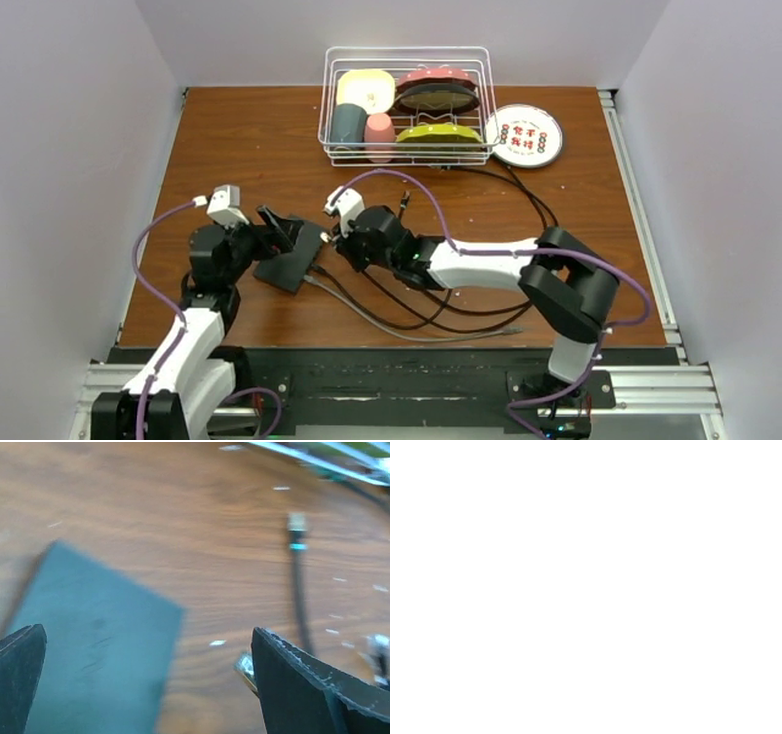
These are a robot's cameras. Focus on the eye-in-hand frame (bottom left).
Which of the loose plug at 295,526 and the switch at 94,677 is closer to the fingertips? The switch.
